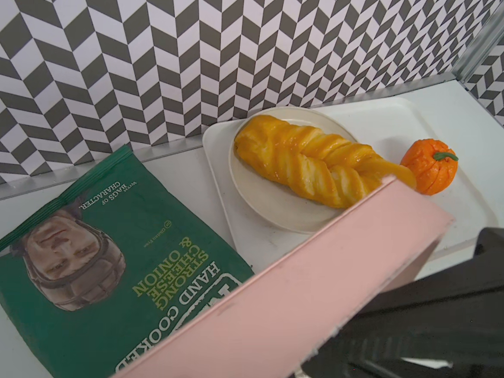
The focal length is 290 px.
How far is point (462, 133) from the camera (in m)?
0.516
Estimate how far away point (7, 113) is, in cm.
29.5
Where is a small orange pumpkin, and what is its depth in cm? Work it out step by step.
Pixel: (430, 167)
Opposite edges: (417, 141), (445, 188)
Size in pixels = √((445 − 417)² + (188 − 141)²) = 55 px
Real size ≈ 7.4 cm
Depth = focal length × real size / size in pixels = 290 × 7.4 / 55 = 39.0 cm
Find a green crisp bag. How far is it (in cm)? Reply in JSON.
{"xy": [105, 318], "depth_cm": 28.3}
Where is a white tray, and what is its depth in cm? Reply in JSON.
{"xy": [397, 123], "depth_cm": 50.9}
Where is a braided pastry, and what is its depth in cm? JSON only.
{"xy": [317, 167], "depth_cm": 37.0}
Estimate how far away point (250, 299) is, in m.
0.083
